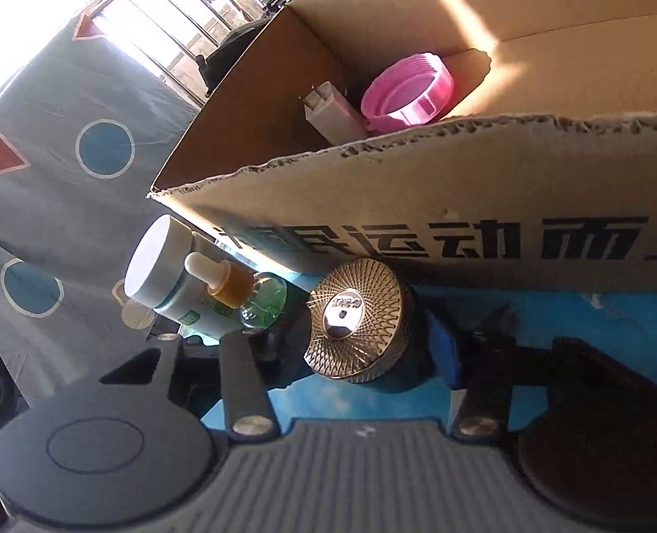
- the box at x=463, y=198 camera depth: 0.107 m.
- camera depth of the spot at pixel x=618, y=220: 0.085 m.
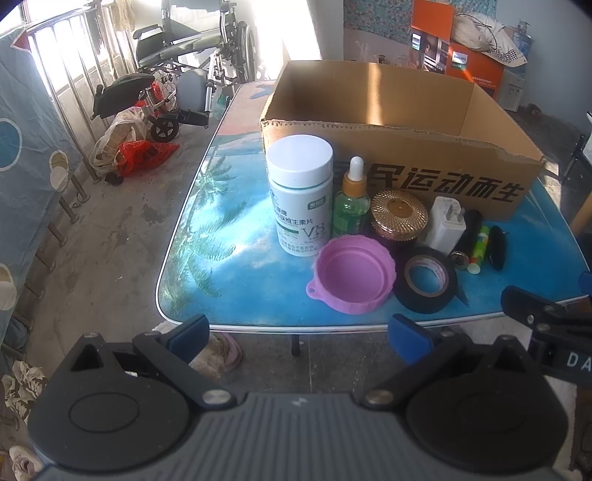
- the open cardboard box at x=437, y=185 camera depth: 0.265 m.
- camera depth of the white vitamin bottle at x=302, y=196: 0.212 m.
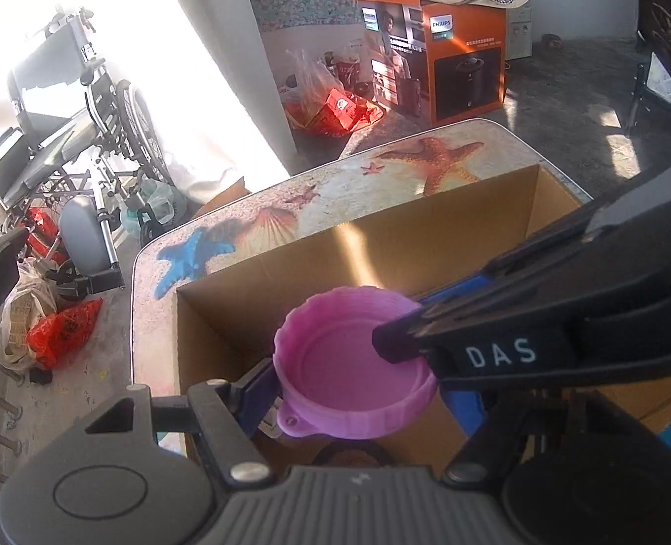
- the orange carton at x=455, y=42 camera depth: 1.134 m.
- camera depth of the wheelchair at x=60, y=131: 1.115 m.
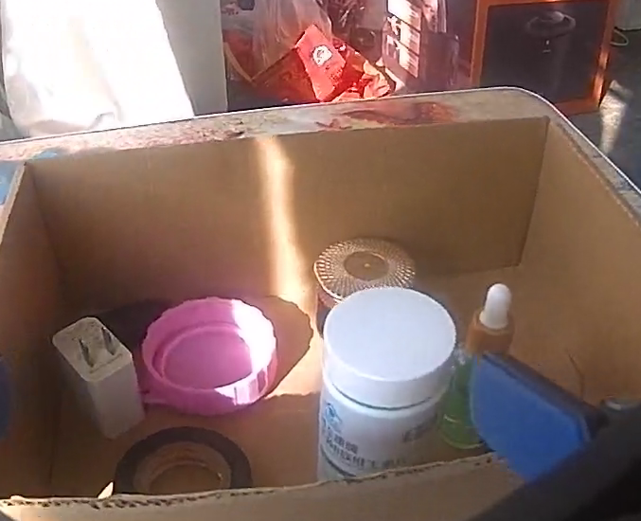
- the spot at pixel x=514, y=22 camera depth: 1.484 m.
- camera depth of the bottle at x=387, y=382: 0.261 m.
